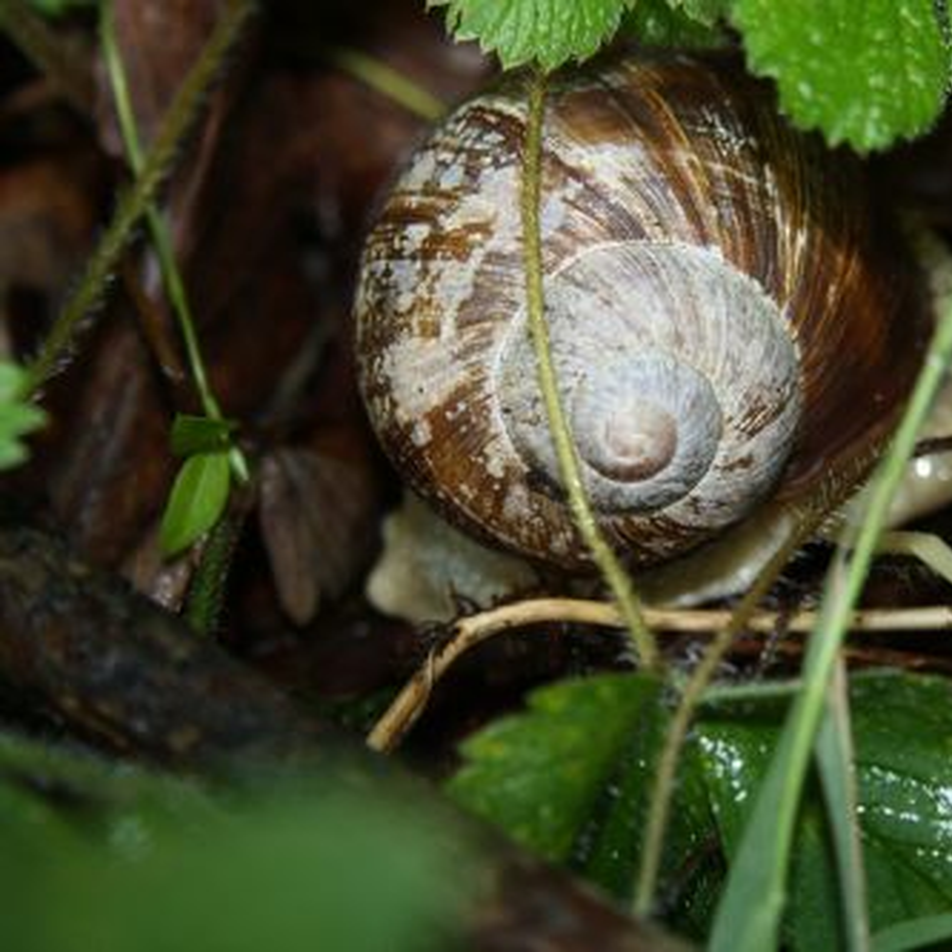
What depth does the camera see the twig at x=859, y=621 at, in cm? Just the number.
16.6
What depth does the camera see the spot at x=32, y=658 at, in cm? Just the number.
14.4
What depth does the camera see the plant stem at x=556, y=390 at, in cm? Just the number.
16.4
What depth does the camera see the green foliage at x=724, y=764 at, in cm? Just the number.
15.8
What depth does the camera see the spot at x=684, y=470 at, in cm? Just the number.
17.6
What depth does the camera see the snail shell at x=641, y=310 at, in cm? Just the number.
17.5
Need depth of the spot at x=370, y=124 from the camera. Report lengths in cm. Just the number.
22.6
